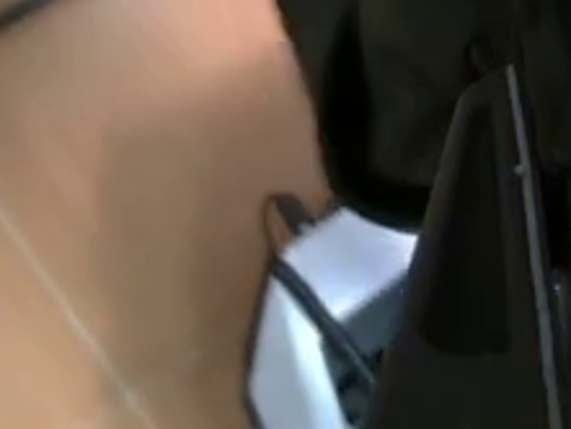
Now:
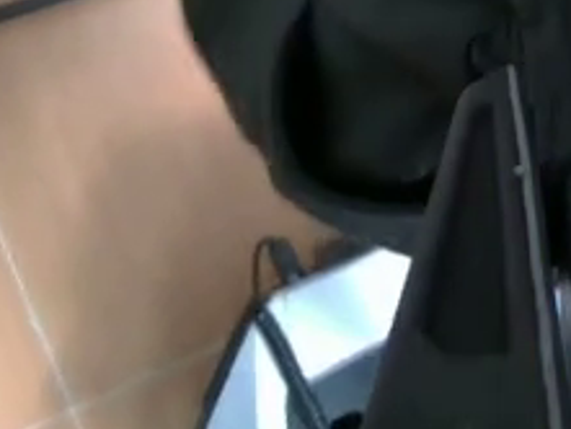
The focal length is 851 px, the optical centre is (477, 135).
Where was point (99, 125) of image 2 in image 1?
[94, 123]
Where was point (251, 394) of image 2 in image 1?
[288, 348]
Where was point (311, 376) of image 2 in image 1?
[341, 316]
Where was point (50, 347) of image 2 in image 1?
[94, 342]
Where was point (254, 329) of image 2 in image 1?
[275, 282]
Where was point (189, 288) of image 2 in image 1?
[214, 262]
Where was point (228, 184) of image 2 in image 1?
[231, 157]
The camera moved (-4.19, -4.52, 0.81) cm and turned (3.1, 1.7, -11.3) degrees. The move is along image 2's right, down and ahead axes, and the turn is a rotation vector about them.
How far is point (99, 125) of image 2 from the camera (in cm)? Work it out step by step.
Match in image 1: (94, 123)
Lens distortion: small
Corrected for the turn = (94, 123) rotated by (-3.1, -1.7, 11.3) degrees = (69, 91)
Parallax in y = 91 − 125 = -34 px
Pixels from centre = 91 − 135 = -44 px
Depth = (focal length × move down − pixels from centre × move ahead) / parallax = (851 × (-4.52) − (-44) × 0.81) / (-34) = (-3846.52 − (-35.64)) / (-34) = -3810.88 / (-34) = 112.1 cm
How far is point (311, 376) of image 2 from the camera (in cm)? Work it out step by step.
Match in image 1: (341, 316)
Lens distortion: small
Corrected for the turn = (341, 316) rotated by (-3.1, -1.7, 11.3) degrees = (275, 332)
Parallax in y = 332 − 376 = -44 px
Pixels from centre = 332 − 135 = 197 px
Depth = (focal length × move down − pixels from centre × move ahead) / parallax = (851 × (-4.52) − 197 × 0.81) / (-44) = (-3846.52 − 159.57) / (-44) = -4006.09 / (-44) = 91.0 cm
